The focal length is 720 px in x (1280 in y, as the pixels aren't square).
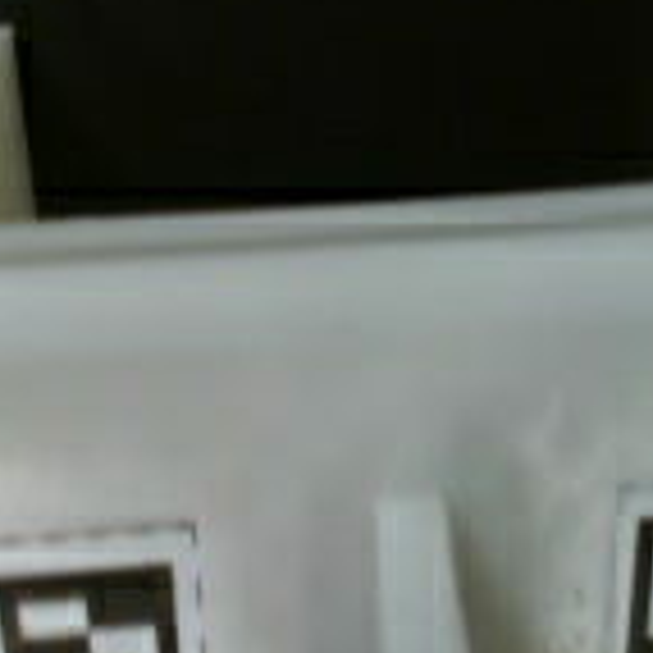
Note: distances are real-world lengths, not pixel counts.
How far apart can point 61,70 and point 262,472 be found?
5.9cm

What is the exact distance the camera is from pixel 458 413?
10.4 centimetres

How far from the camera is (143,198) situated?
0.14m

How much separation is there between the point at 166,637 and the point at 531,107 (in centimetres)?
8.2

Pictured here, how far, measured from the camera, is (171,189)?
0.445ft

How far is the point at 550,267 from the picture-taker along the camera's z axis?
9.9cm

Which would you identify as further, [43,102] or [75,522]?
[43,102]

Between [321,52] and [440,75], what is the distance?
0.071 ft

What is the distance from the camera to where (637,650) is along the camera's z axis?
11.4 cm

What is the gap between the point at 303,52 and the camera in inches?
5.15

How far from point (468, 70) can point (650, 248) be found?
0.04 m

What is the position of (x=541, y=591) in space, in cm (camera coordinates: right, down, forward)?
(3.4, 2.3, 11.1)

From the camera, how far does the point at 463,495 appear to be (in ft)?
0.35

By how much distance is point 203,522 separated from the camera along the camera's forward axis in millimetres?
108

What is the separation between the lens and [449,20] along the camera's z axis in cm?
12.9

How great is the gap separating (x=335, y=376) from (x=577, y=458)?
37mm

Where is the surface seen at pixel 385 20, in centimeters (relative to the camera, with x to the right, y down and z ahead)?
(1.1, -3.1, 13.0)

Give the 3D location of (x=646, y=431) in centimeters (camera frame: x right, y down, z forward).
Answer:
(4.7, 0.9, 10.4)

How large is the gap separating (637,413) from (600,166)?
40mm

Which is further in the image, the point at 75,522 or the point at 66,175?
the point at 66,175

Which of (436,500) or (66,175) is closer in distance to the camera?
(436,500)
